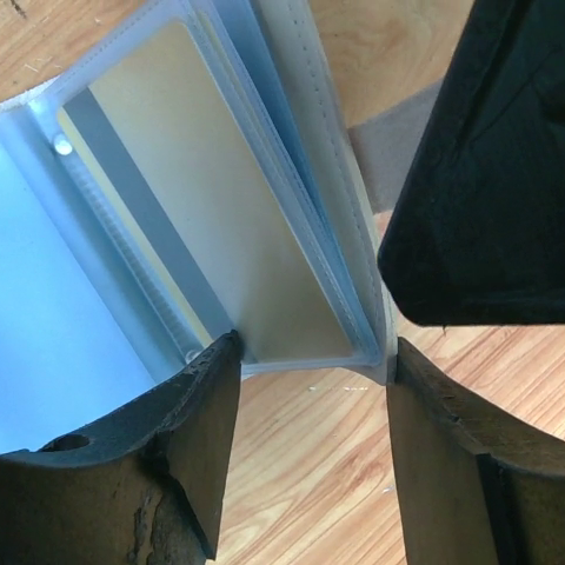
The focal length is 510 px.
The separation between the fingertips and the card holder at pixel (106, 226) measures 7.1 centimetres.
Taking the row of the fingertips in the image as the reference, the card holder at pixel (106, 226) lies above it.
